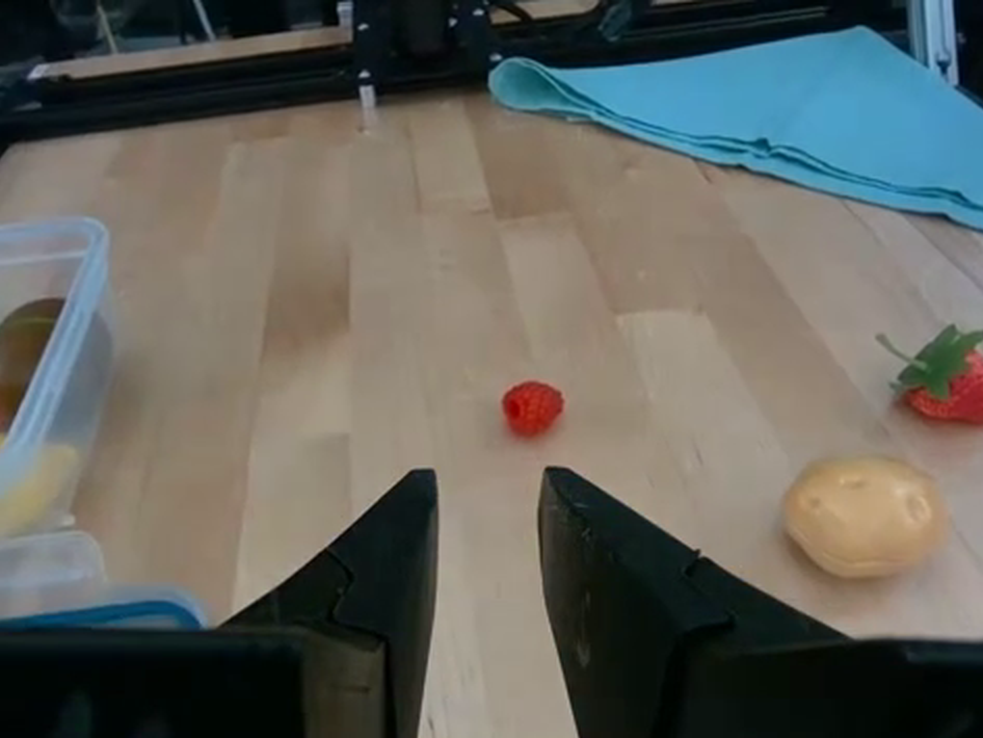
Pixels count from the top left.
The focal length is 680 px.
Input: gripper pushed 7 centimetres where it points... still short of the strawberry near column 948, row 377? Answer yes or no.
Output: yes
Input: From the tips of the fingers, how far forward along the approach axis is the raspberry near column 533, row 402? Spell it out.
Output: eighteen centimetres
Input: Does the hand's line of travel pass the raspberry near column 533, row 402 at a distance of 4 centimetres or less? Answer yes or no.
Output: no
Input: Operator check: the strawberry near column 948, row 377 left or right of TCP?
Output: right
